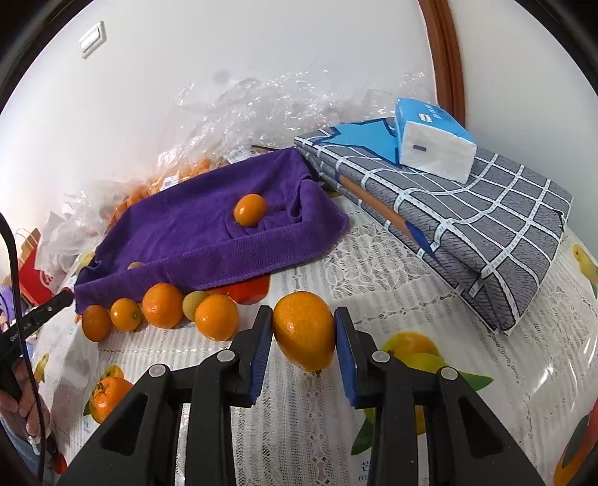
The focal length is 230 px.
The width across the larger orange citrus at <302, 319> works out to 1.2 inches.
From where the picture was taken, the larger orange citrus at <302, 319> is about 4.1 inches away.
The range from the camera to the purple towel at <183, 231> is 10.6 inches.
